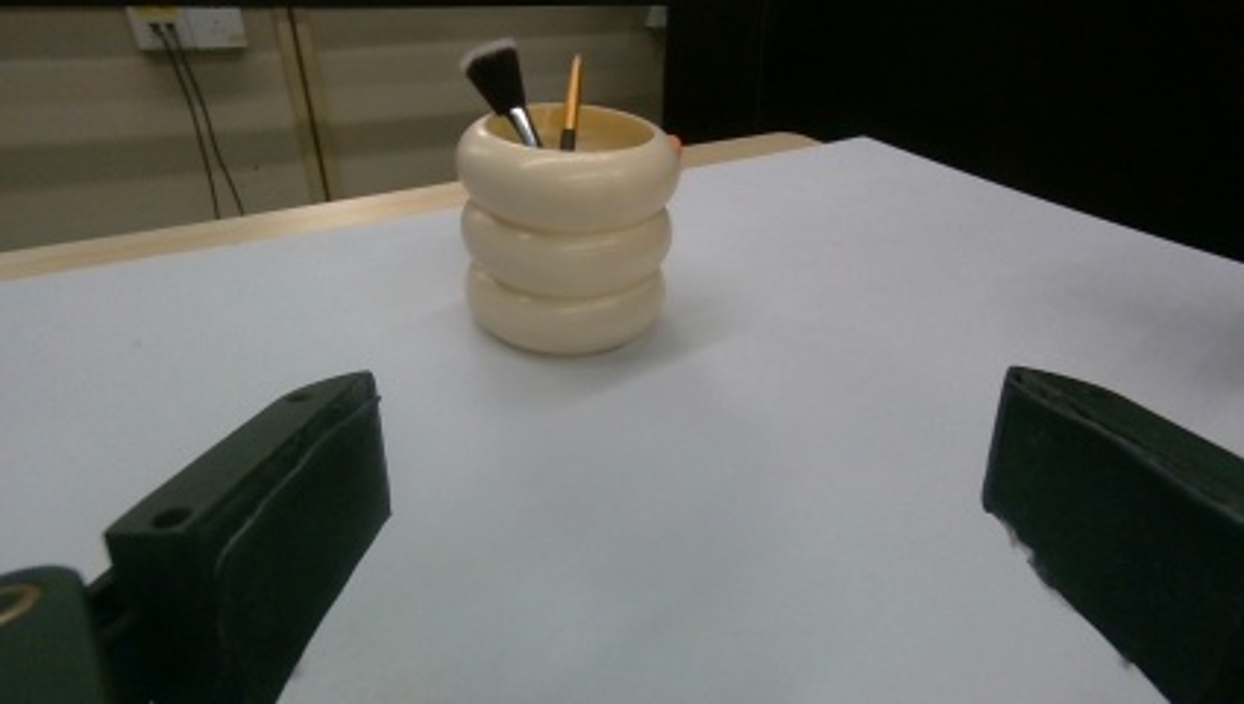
For a two-finger grasp, how wide is the cream ribbed cup seen at (567, 230) (meters)? Reply in plain English.
roughly 0.095 m
From the camera, how far is the brush seen at (491, 63) (meters)? Reply in plain English.
The depth is 0.284 m.
Taking depth into account, what's the distance between the brush seen at (491, 63) and the cream ribbed cup seen at (567, 230) (meters)? Reply in plain English.
It's about 0.087 m.
